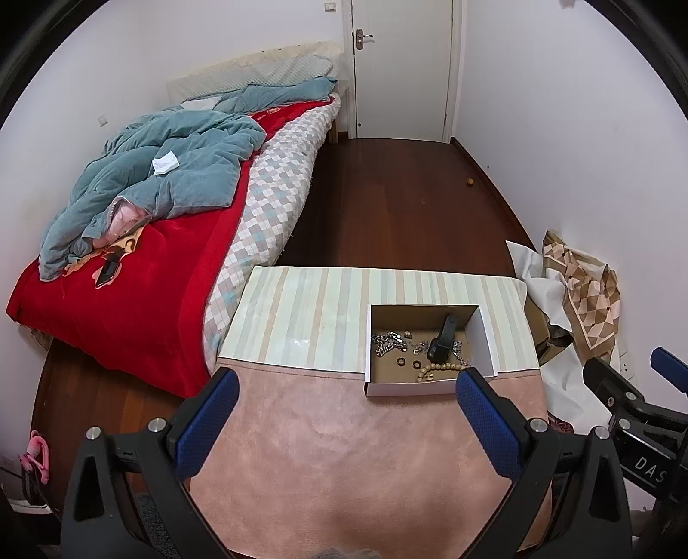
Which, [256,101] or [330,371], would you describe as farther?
[256,101]

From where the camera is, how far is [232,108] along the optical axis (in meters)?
1.439

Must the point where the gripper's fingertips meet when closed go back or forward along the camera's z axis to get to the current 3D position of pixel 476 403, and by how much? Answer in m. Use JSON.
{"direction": "back", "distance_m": 0.042}

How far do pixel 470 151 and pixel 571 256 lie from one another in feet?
4.615

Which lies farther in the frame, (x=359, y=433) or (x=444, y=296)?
(x=444, y=296)

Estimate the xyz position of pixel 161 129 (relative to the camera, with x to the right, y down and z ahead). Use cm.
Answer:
(-71.6, -63.1, 68.6)

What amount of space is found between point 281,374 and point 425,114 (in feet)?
7.768

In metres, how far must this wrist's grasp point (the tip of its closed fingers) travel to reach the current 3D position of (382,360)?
0.290

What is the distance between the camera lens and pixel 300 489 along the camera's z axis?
0.938 feet

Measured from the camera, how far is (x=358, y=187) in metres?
1.539

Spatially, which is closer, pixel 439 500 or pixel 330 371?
pixel 439 500

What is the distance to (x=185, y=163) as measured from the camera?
24.79 inches

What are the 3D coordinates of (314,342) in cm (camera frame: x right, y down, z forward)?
(-5.2, 8.4, 42.9)

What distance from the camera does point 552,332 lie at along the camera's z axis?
66.3 centimetres

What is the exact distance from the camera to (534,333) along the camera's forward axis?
2.353 ft

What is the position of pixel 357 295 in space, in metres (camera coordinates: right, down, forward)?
(0.020, 0.007, 0.485)

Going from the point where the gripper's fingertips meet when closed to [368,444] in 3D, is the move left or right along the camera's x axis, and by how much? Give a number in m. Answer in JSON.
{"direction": "right", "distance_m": 0.031}

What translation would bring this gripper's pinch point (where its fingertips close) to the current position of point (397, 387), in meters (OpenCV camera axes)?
(0.068, 0.091, 0.195)

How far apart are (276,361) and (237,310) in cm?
13.6

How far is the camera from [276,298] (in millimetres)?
487

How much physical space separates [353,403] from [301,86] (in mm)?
1963

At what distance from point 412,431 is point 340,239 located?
1.023 metres

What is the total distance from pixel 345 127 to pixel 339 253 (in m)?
1.526

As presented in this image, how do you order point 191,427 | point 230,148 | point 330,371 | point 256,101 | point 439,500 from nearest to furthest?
point 191,427, point 439,500, point 330,371, point 230,148, point 256,101

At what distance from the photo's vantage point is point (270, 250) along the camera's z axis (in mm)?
585

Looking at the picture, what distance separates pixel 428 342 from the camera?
0.421 metres

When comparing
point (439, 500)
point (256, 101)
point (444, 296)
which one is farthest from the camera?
point (256, 101)
